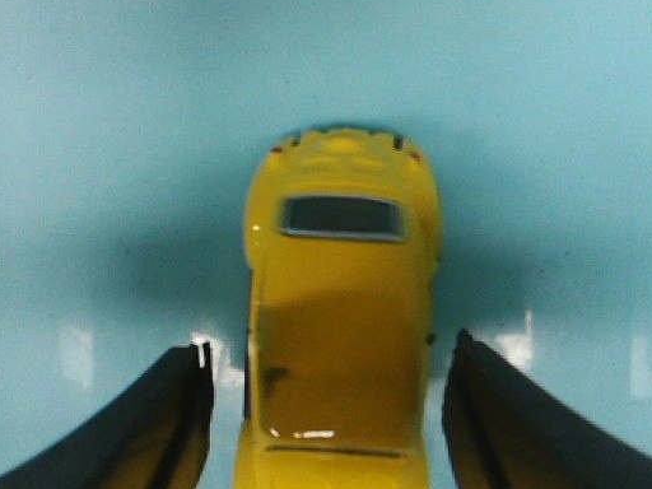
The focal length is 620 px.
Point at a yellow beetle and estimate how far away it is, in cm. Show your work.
Location: (341, 219)
Endpoints: (249, 342), (428, 350)
Size in the image = sqrt((428 - 249)**2 + (350 - 342)**2) = 179 px
True size ~ 3.6 cm
Depth = focal length * true size / size in the image = 620 * 3.6 / 179 = 12.5 cm
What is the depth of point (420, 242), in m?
0.133
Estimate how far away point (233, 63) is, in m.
0.157
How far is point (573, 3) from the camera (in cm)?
15.4
